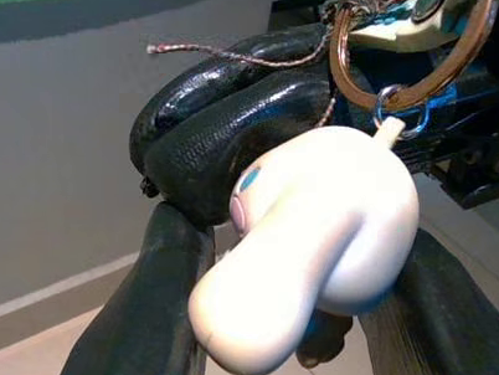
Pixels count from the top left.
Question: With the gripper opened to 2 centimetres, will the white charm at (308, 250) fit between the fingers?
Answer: no

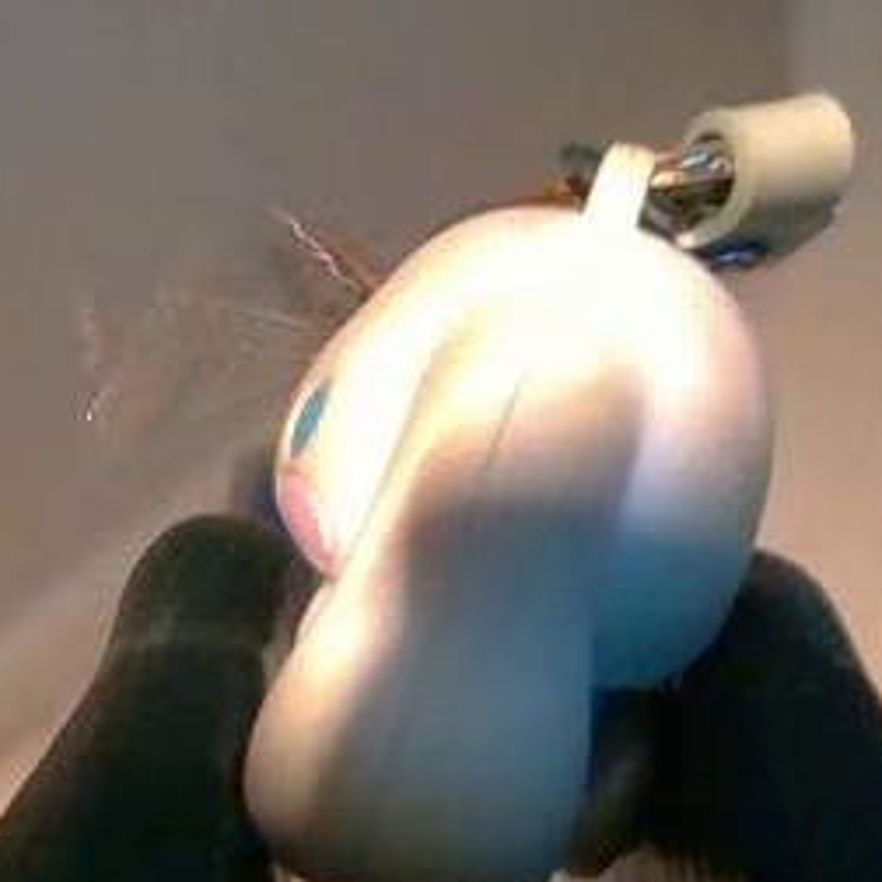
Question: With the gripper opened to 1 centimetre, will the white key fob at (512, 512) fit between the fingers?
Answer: no

